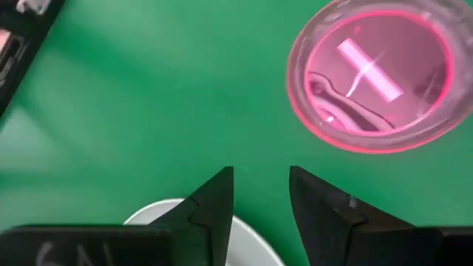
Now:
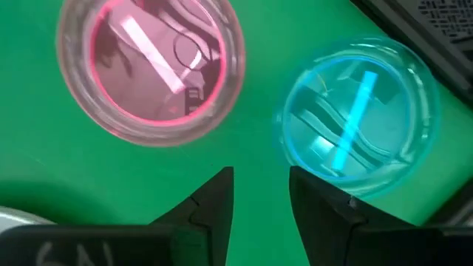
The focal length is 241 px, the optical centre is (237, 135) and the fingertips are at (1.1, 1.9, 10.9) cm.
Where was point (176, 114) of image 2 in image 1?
[408, 120]
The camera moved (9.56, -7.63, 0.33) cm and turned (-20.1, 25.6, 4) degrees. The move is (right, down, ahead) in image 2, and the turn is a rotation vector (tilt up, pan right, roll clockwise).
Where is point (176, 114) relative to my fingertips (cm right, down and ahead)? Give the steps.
Same point in image 1: (408, 120)
Lens distortion: small
Corrected for the turn = (408, 120) rotated by (20.1, -25.6, -4) degrees = (281, 32)
Disparity in x = 281 - 176 = 105 px
Pixels from centre = 281 - 237 = 44 px
Depth = (focal length * move right - pixels from centre * move ahead) / disparity = (241 * 9.56 - 44 * 0.33) / 105 = (2303.96 - 14.52) / 105 = 2289.44 / 105 = 21.8 cm
Right of the camera = (x - centre x) * depth / focal length = (176 - 237) * 21.8 / 241 = -5.5 cm
Down from the camera = (y - centre y) * depth / focal length = (114 - 135) * 21.8 / 241 = -1.9 cm
Offset = (right, down, depth) - fingertips = (-5.5, -1.9, 21.8) - (1.1, 1.9, 10.9) = (-6.6, -3.8, 10.9) cm
Between the fingers? no
